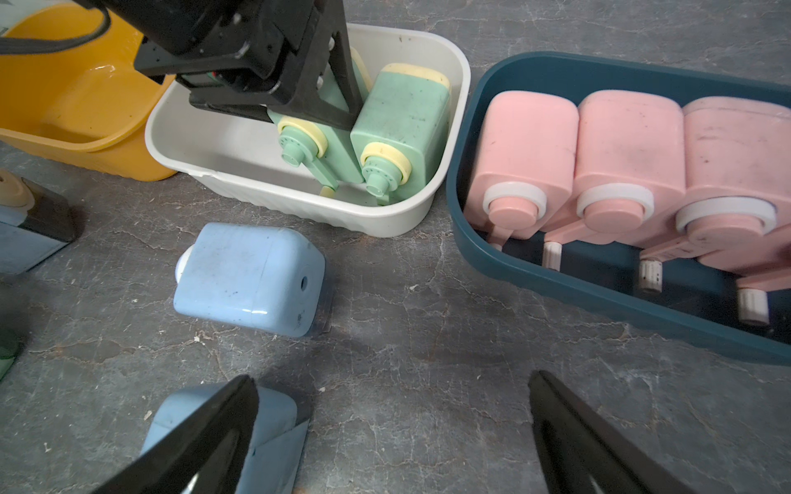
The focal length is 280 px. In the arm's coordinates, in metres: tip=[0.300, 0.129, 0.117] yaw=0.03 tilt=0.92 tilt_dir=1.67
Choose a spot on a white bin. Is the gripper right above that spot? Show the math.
White bin: pixel (221, 148)
Where the gripper would land: (405, 389)
Offset right in the picture ≈ -0.190 m
Offset up in the picture ≈ 0.210 m
Picture right, in the arm's axes = (cos(yaw), sin(yaw)) = (cos(0.03), sin(0.03)) = (1.000, 0.030)
Picture up, in the arm's axes = (-sin(yaw), cos(yaw)) = (-0.030, 1.000)
Move = offset right × picture right + offset up × picture up = -0.190 × (1.000, 0.030) + 0.210 × (-0.030, 1.000) = (-0.196, 0.204) m
New position = tip + move = (0.300, 0.129) + (-0.196, 0.204) = (0.104, 0.333) m
Distance to move = √((-0.196)² + 0.204²) = 0.283 m
Lined up (within 0.02 m)? 0.283 ≥ 0.02, so no
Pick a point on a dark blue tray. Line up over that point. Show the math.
Dark blue tray: pixel (525, 73)
Where the gripper would land: (405, 389)
Offset right in the picture ≈ 0.101 m
Offset up in the picture ≈ 0.210 m
Picture right, in the arm's axes = (cos(yaw), sin(yaw)) = (cos(0.03), sin(0.03)) = (1.000, 0.030)
Picture up, in the arm's axes = (-sin(yaw), cos(yaw)) = (-0.030, 1.000)
Move = offset right × picture right + offset up × picture up = 0.101 × (1.000, 0.030) + 0.210 × (-0.030, 1.000) = (0.095, 0.213) m
New position = tip + move = (0.300, 0.129) + (0.095, 0.213) = (0.395, 0.342) m
Distance to move = √(0.095² + 0.213²) = 0.233 m
Lined up before the move (within 0.02 m)? 0.233 ≥ 0.02, so no
